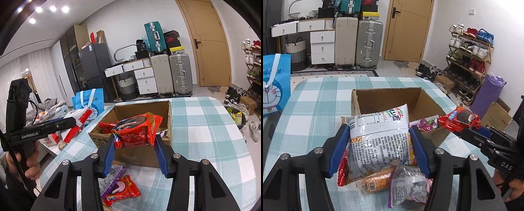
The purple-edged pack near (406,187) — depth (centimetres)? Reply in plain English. 20.8 cm or so.
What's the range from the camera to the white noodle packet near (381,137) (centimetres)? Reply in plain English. Its depth is about 10.7 cm.
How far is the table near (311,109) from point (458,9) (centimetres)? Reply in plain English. Straight line: 294.2 cm.
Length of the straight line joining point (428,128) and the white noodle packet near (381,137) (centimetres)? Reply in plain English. About 26.5 cm apart.
